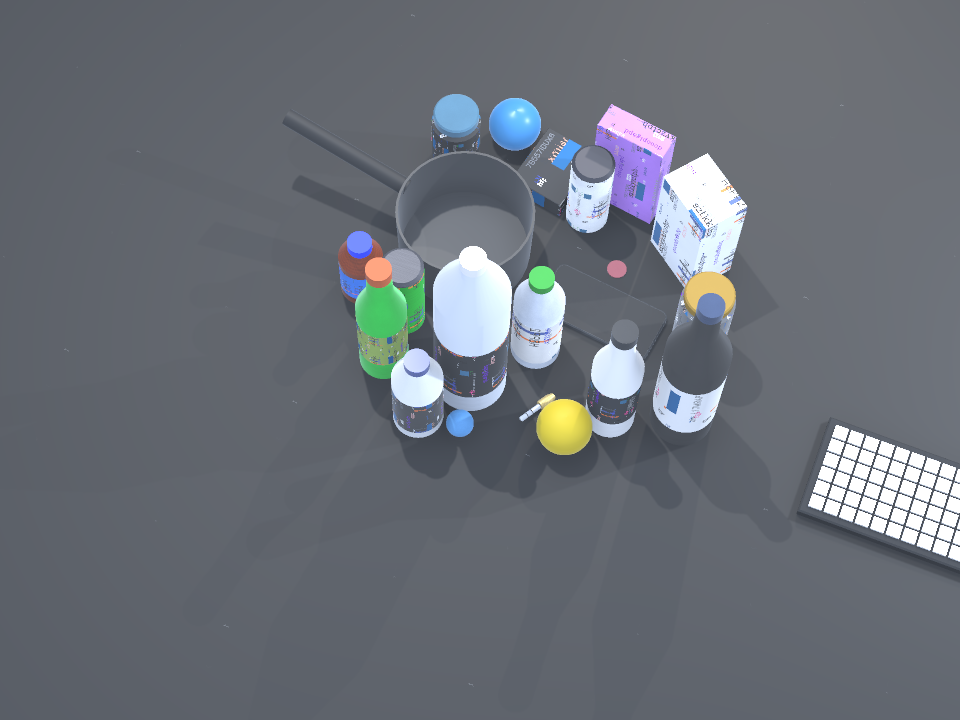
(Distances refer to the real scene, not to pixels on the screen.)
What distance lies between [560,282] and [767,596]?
1.530ft

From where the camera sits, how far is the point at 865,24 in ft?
8.59

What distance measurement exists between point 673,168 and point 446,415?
45.2 centimetres

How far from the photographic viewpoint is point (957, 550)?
90.08 inches

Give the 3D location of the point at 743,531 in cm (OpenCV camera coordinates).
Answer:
(31.0, 20.2, 231.2)

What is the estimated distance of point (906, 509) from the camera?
230.9 cm

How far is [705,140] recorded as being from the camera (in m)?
2.54

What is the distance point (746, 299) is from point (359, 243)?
1.609 feet

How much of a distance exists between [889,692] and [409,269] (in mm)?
735

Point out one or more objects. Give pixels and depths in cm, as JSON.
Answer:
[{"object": "phone", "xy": [605, 308], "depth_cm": 242.3}, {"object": "jar", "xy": [455, 125], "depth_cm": 240.5}]

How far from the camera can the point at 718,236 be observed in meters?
2.34

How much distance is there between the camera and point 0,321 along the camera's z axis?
2.41 meters

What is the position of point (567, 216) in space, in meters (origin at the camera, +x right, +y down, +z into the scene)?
(0.110, -0.181, 2.470)

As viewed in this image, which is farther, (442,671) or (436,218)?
(436,218)

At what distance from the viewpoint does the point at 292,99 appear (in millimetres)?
2553

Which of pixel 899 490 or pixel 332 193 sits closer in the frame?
pixel 899 490

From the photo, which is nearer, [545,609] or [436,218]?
[545,609]

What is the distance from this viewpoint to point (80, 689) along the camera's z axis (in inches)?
87.35
